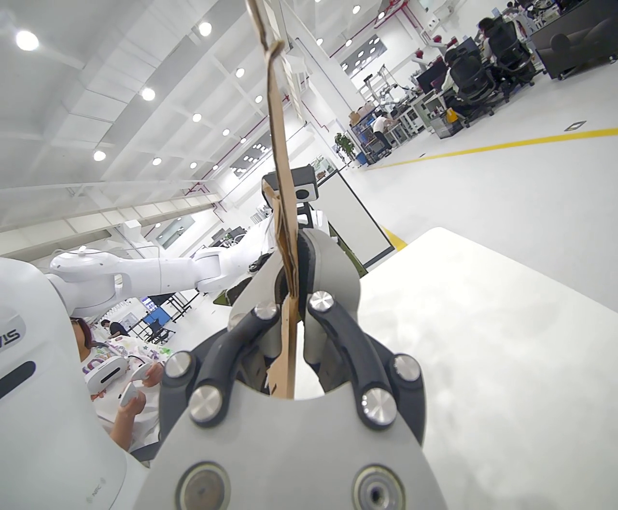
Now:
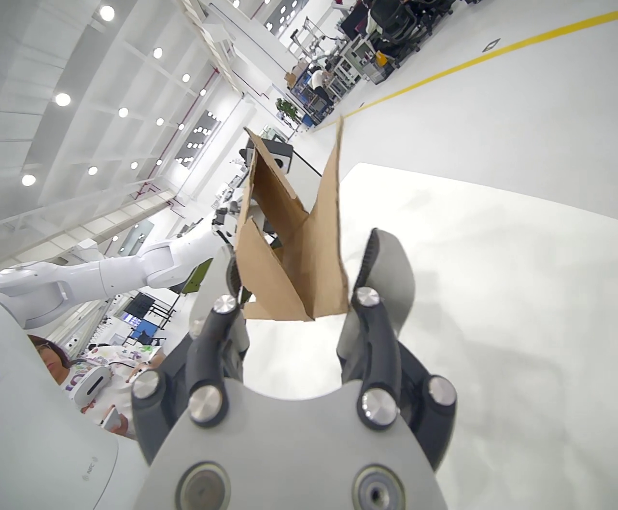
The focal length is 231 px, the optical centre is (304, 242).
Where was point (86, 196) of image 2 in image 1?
[144, 182]
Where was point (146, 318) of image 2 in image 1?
[162, 306]
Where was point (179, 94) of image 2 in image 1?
[249, 112]
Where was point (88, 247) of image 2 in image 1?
[133, 227]
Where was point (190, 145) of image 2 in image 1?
[246, 158]
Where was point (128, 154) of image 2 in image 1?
[191, 154]
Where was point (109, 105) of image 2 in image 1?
[187, 109]
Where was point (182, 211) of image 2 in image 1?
[223, 215]
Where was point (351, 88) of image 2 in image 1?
[412, 137]
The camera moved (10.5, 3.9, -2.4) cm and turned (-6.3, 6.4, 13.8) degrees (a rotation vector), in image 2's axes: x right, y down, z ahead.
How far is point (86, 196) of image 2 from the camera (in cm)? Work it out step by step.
Same point in image 1: (144, 182)
Lens distortion: too large to triangulate
Depth by eye ≈ 524.8 cm
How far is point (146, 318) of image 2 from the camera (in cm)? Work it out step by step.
Same point in image 1: (162, 306)
Lens distortion: small
Corrected for the turn = (162, 306) rotated by (6.3, -6.4, -13.8) degrees = (147, 319)
Disparity in x = 147 - 146 = 1 px, too small to triangulate
Depth by eye ≈ 494.5 cm
